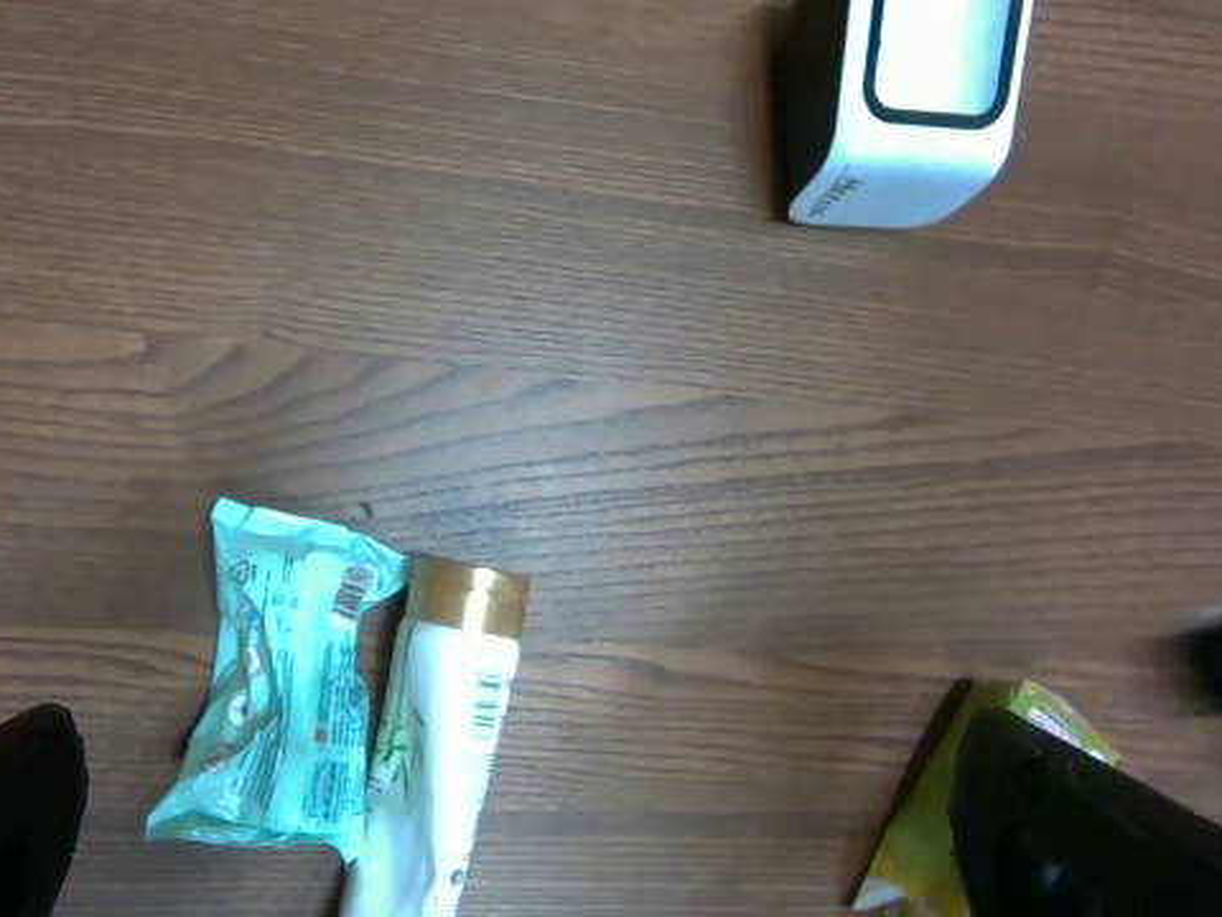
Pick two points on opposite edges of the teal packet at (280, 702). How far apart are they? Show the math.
Actual span ≈ 12.3 cm
Endpoints: (250, 845), (319, 524)
Span in the image = √((319 - 250)² + (845 - 524)²) = 328 px
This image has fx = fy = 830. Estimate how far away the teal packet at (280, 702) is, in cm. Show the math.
Distance = focal length × actual span / span in the image = 830 × 12.3 / 328 = 31.1 cm
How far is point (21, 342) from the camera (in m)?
0.334
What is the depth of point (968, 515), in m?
0.412
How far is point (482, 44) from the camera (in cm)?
38.7
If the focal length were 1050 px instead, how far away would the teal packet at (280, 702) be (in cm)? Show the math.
Distance = focal length × actual span / span in the image = 1050 × 12.3 / 328 = 39.4 cm
